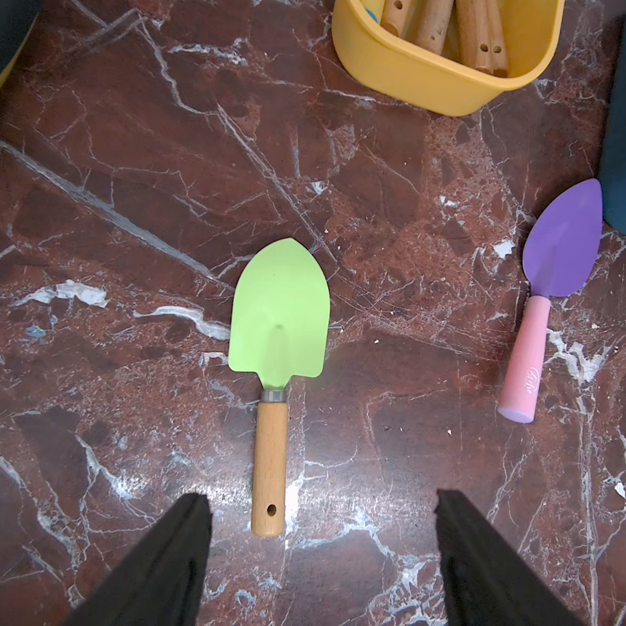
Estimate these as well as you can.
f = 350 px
Query: Which way would a fan aimed from the green shovel seen at (283, 292) at the purple shovel seen at (564, 240) push the air, left or right as seen by the camera?
Result: Right.
Query: Is less or more of the purple shovel seen at (564, 240) found on the photo's right half than on its left half?
Result: More.
